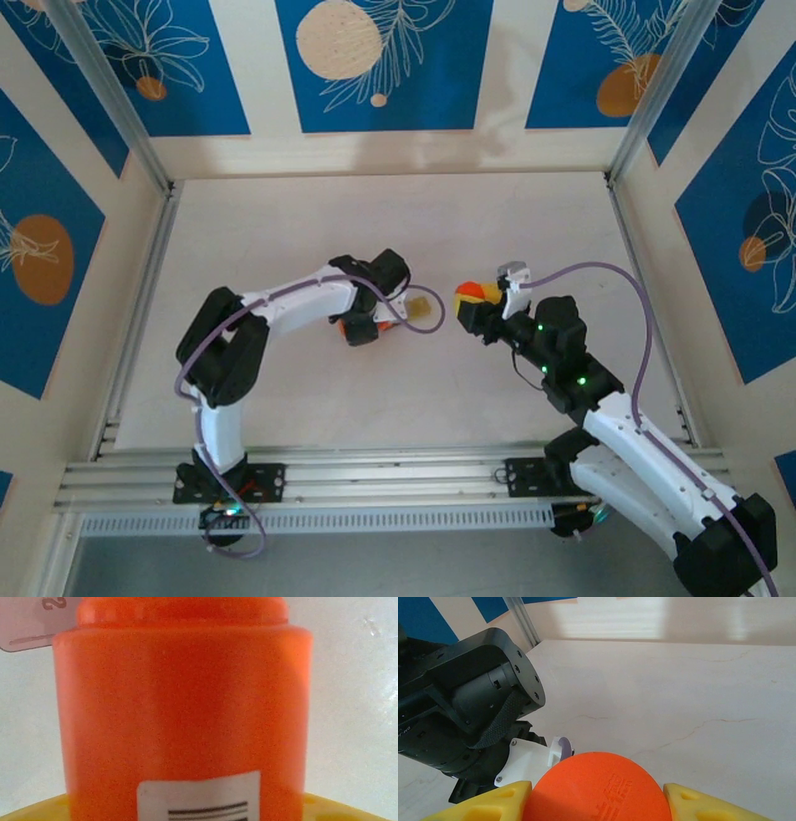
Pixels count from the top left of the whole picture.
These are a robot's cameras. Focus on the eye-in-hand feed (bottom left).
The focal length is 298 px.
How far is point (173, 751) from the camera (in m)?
0.05
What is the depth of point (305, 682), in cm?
6.1
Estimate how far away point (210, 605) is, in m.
0.06
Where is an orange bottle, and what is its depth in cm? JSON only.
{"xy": [182, 685], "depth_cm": 5.2}
